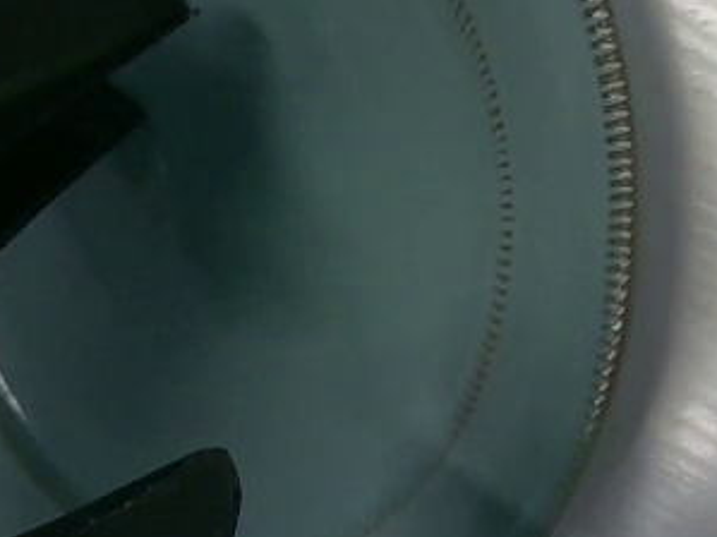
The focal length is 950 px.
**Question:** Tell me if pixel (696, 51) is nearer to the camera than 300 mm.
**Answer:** yes

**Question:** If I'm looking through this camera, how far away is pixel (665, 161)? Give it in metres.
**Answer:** Pixel (665, 161) sits about 0.158 m away.

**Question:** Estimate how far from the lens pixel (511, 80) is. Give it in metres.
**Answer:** Estimated at 0.170 m.

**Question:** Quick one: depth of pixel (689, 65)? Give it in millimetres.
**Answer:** That's 155 mm.

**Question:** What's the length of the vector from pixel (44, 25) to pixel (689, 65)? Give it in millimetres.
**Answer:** About 107 mm apart.

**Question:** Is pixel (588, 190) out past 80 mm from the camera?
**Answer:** yes

